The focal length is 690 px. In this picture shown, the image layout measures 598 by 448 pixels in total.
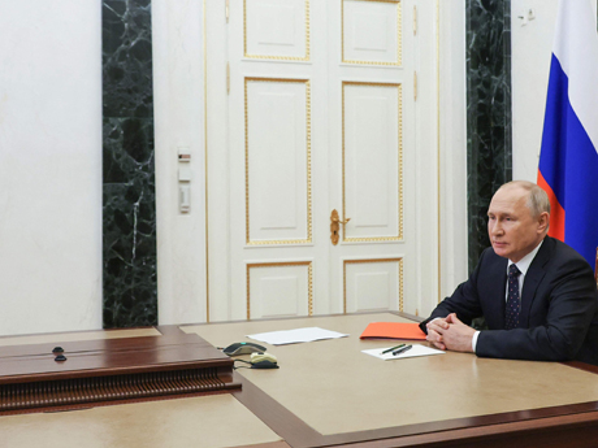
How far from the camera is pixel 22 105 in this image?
415 cm

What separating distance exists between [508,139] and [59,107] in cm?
310

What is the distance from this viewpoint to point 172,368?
1.64 meters

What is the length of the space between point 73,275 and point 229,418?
3140 mm

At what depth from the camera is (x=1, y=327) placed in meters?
4.15

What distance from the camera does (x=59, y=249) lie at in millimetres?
4254

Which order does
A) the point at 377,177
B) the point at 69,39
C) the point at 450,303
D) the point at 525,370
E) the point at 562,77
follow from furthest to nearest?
the point at 377,177, the point at 69,39, the point at 562,77, the point at 450,303, the point at 525,370

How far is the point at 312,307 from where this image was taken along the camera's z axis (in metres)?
4.88

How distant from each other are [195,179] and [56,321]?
1.26 meters

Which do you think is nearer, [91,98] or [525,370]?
[525,370]

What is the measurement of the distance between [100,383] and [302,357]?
0.64 meters

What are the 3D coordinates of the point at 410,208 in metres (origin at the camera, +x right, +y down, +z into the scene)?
(0.82, -0.12, 5.14)

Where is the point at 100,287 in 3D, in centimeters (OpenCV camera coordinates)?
(-127, 41, 435)

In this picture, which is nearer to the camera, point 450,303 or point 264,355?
point 264,355

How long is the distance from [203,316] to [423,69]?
2404 mm

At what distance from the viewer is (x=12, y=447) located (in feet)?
4.12

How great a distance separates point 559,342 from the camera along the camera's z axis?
6.55ft

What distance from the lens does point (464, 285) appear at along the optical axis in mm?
2607

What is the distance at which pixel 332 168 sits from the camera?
4.93 metres

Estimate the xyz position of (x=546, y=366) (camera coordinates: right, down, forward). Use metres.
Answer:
(0.69, 0.40, 1.94)

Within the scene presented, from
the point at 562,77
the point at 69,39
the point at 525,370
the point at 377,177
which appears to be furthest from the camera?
the point at 377,177

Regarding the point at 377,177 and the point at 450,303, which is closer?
the point at 450,303

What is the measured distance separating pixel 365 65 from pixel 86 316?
2593 mm
